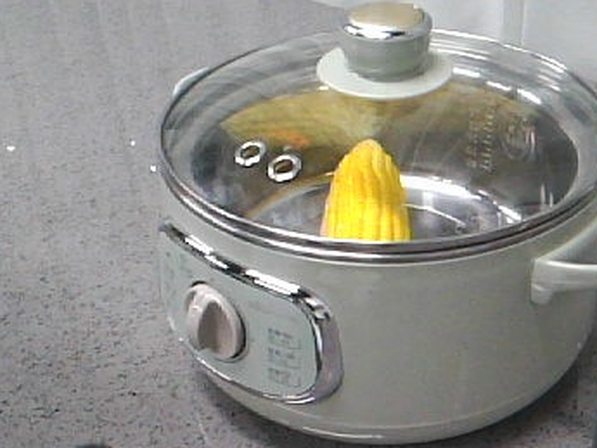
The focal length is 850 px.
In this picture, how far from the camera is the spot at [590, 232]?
Roughly 39.0 cm.

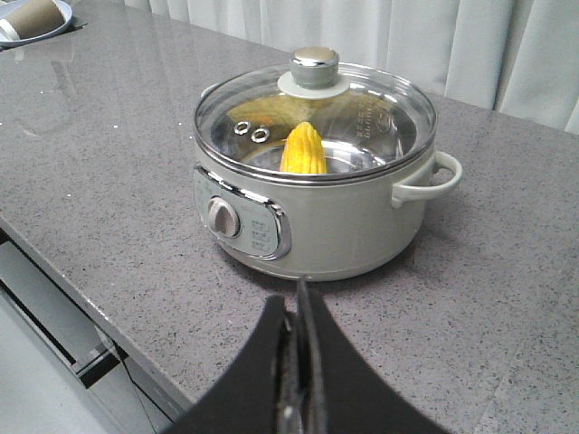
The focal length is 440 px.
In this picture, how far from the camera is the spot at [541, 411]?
Roughly 34.2 cm.

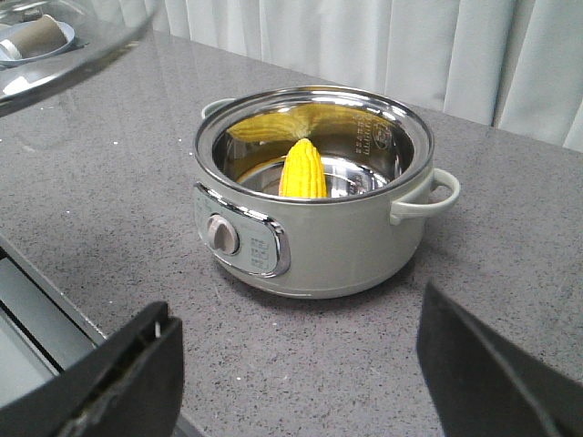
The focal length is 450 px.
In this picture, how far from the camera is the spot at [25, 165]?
Roughly 67.4 cm.

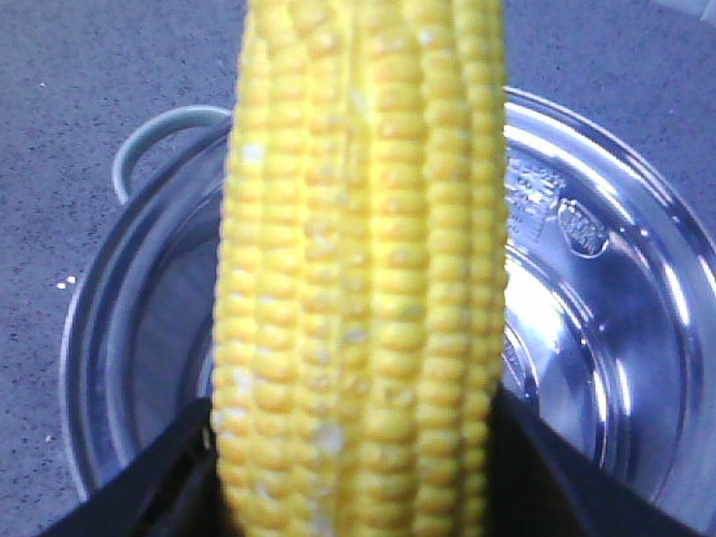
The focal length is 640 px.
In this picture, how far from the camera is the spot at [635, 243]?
Roughly 25.1 cm.

